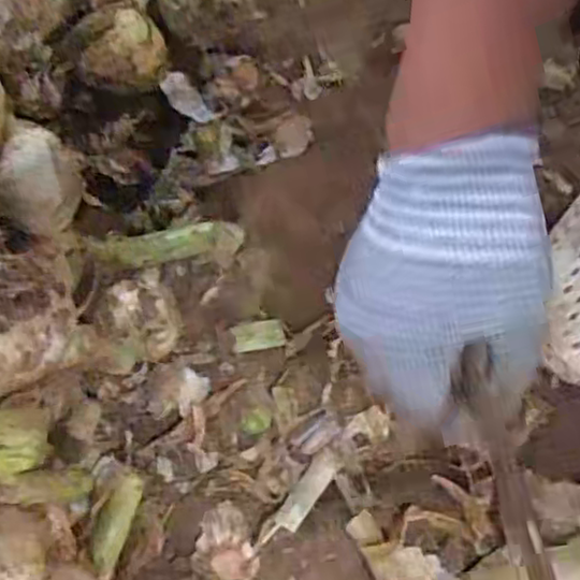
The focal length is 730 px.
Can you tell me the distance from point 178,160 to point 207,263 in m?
0.066

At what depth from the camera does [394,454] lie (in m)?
0.410

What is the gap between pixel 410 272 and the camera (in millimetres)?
277

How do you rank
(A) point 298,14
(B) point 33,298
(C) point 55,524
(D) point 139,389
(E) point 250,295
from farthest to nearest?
(A) point 298,14 → (E) point 250,295 → (D) point 139,389 → (C) point 55,524 → (B) point 33,298

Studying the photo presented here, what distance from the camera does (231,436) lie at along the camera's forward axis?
1.305 ft

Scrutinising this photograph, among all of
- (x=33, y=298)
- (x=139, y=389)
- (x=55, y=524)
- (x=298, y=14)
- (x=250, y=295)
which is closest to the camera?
(x=33, y=298)

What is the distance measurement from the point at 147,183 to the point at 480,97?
7.82 inches

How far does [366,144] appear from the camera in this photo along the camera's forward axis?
46.2cm

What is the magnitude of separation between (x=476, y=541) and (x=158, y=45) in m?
0.329

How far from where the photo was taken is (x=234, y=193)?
443mm

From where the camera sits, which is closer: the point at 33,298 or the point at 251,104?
the point at 33,298

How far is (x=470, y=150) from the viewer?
27.3cm

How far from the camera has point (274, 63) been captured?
1.541ft

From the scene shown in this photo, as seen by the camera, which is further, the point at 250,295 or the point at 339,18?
the point at 339,18

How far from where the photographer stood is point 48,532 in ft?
1.025

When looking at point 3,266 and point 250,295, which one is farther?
point 250,295

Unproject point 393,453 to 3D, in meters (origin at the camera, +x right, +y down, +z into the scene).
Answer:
(0.057, 0.091, 0.410)

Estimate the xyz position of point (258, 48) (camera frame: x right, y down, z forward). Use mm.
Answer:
(-21, -150, 469)

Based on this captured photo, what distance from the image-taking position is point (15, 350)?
22.8cm

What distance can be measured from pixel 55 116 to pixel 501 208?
270mm

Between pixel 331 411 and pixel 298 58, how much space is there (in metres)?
0.222

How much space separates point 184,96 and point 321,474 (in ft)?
0.774

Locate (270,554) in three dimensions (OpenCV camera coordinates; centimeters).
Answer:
(-1.1, 14.2, 38.7)
